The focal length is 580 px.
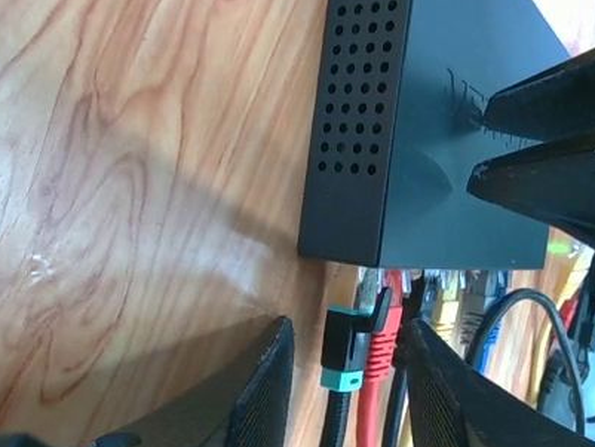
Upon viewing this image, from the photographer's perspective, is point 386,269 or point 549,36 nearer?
point 386,269

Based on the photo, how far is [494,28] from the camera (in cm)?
18.0

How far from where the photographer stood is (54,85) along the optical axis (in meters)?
0.099

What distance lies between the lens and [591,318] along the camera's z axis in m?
0.428

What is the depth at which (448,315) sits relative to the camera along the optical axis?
0.646 feet

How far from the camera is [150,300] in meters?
0.118

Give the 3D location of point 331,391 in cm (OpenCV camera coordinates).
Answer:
(0.9, 4.5, 15.3)

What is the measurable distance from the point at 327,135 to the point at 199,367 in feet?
0.213

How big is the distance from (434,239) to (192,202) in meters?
0.072

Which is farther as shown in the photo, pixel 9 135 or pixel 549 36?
pixel 549 36

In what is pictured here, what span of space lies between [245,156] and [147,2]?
38 millimetres

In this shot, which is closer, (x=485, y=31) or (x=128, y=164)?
(x=128, y=164)

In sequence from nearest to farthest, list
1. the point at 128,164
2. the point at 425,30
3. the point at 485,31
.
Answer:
the point at 128,164, the point at 425,30, the point at 485,31

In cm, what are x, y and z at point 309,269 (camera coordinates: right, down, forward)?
(0.3, 1.3, 15.9)

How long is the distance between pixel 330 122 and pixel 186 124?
0.140 ft

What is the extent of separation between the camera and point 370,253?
14.0cm

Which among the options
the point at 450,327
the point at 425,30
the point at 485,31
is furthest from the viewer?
the point at 450,327

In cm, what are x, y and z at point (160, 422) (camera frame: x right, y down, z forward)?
(-1.9, 2.8, 8.1)

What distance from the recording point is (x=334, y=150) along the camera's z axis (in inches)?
5.83

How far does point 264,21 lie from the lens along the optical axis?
0.444 feet

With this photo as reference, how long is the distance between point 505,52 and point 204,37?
0.372 ft

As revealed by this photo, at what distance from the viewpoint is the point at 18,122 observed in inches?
3.74

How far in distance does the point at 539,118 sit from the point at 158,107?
0.386 ft
